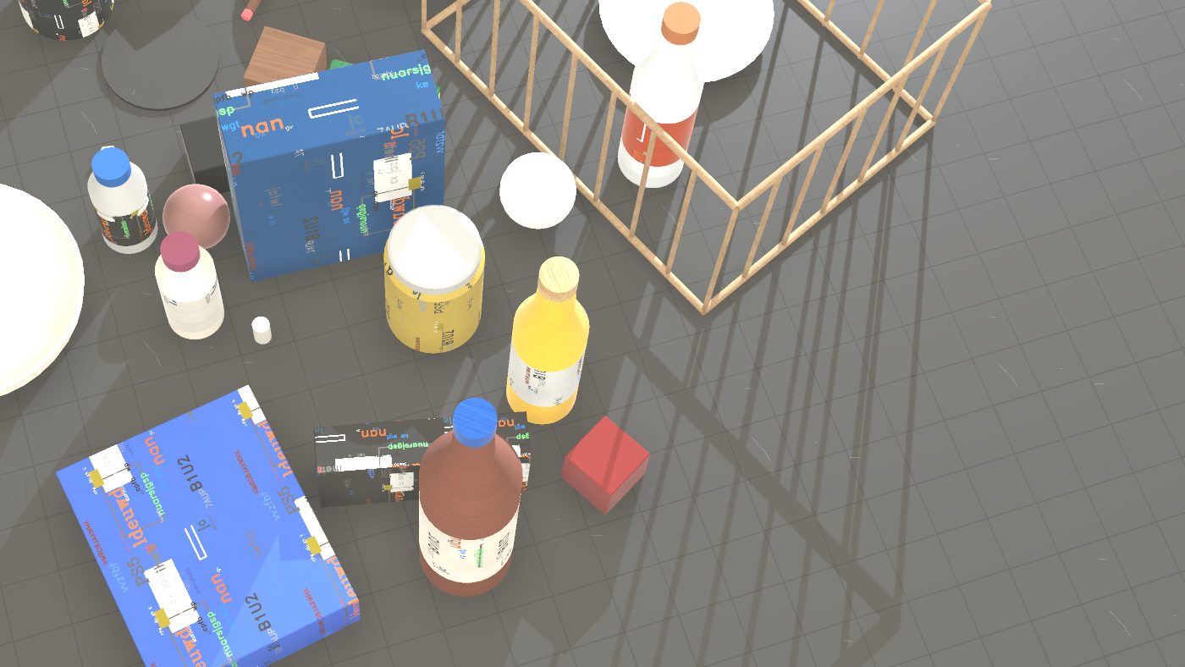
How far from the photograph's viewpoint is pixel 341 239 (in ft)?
5.432

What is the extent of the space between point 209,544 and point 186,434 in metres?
0.095

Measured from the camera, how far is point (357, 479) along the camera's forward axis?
1.549 meters

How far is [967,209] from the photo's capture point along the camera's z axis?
1.765m

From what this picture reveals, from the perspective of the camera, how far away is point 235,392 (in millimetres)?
1576

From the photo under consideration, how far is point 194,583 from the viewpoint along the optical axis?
1510 mm

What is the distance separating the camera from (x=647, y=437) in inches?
64.99

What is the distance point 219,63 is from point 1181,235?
886mm

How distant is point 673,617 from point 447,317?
30.6cm

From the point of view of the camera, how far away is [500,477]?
1395mm

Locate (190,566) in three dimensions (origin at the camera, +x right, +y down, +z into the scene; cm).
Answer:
(-31.3, 18.1, 151.5)

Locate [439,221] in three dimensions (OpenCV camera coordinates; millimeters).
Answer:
(-123, -90, 1572)

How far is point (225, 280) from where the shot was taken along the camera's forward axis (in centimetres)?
167.8

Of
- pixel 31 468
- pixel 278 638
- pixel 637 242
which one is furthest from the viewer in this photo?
pixel 637 242

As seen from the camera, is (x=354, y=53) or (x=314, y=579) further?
(x=354, y=53)

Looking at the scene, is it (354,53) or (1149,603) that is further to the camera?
(354,53)

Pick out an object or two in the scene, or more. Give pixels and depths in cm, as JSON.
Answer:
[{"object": "bottle", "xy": [664, 98], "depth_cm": 161.4}, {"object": "jar", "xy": [433, 278], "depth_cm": 155.1}]

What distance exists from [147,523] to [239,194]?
0.268 metres
